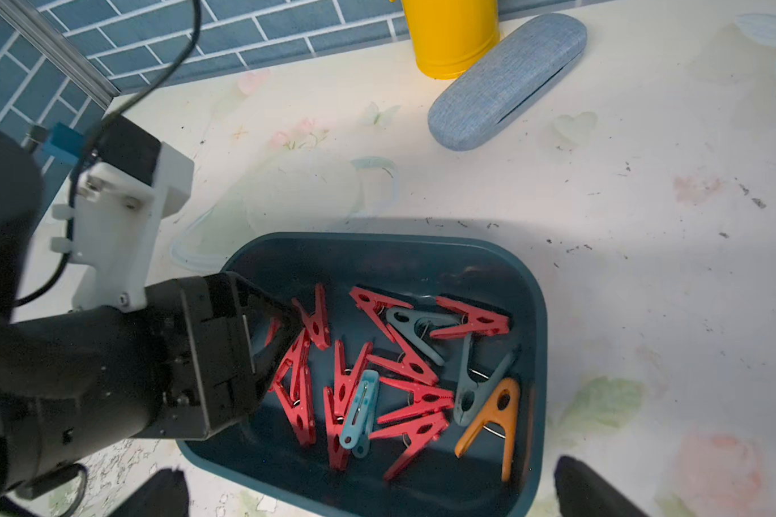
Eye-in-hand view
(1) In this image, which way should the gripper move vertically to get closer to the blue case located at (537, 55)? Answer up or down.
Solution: Up
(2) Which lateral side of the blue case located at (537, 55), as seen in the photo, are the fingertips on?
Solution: Left
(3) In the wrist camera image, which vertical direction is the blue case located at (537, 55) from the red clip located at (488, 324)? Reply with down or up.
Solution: Up
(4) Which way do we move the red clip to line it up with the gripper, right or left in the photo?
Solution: Left
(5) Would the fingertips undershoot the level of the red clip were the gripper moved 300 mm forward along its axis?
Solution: No
